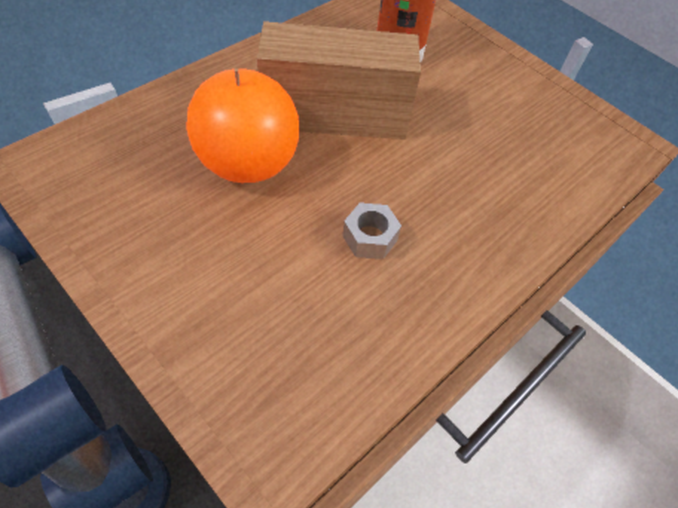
- Point (48, 308) — depth in centimeters? Roughly is fine. Spell it out.
- ninety-eight centimetres
- Estimate how far from the lens point (64, 137) is. Give it in centimeters. Roughly is fine. Spell it out.
- thirty-seven centimetres
- In this photo, does point (179, 54) lie less than 210 centimetres from the point the shot was taken from? Write 1 for yes and 0 for no.
- 0
- what is distance between the block seen at (344, 77) and the nut seen at (370, 220)
Give it in centimeters. Roughly is fine. Spell it out.
- ten centimetres
- Say whether the block seen at (344, 77) is located less than 55 centimetres from the camera that shot this. Write 1 for yes and 0 for no.
- 1
- Give me the direct distance from point (48, 308) to point (6, 190). Give it in centimeters. Roughly is fine. Spell it out.
- seventy-four centimetres
